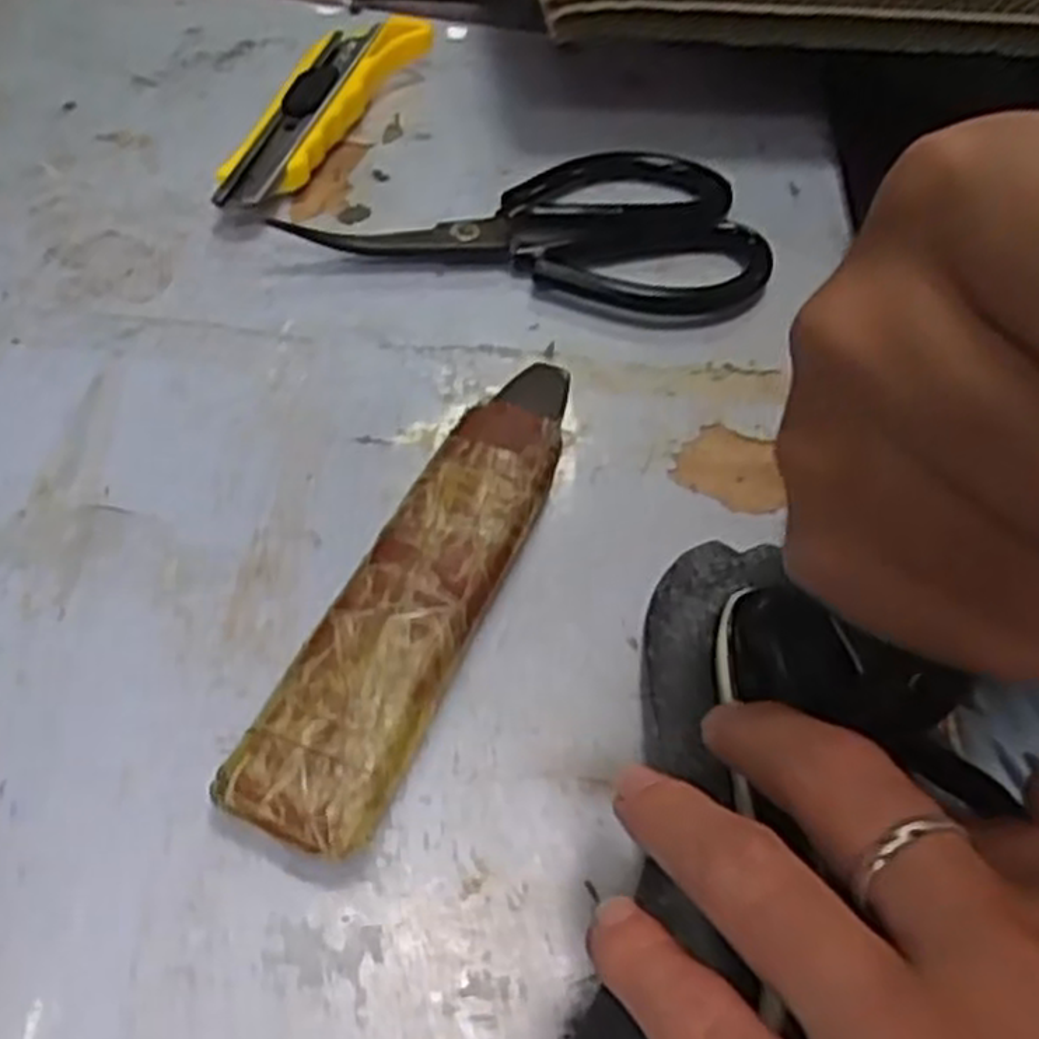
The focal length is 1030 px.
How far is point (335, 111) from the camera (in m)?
0.422
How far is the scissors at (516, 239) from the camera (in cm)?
39.9
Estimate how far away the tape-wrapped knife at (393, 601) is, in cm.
30.1
